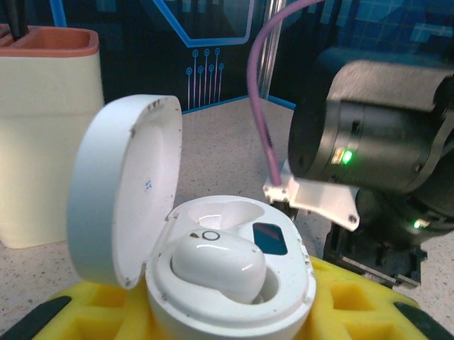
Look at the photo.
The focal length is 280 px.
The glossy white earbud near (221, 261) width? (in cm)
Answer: 1.2 centimetres
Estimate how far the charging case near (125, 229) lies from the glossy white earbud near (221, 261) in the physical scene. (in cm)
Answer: 2.5 centimetres
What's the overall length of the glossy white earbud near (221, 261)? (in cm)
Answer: 2.0 centimetres
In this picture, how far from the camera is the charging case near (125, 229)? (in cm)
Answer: 6.5 centimetres
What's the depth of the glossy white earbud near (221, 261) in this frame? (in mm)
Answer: 56 millimetres
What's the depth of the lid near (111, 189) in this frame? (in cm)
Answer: 4.5 centimetres
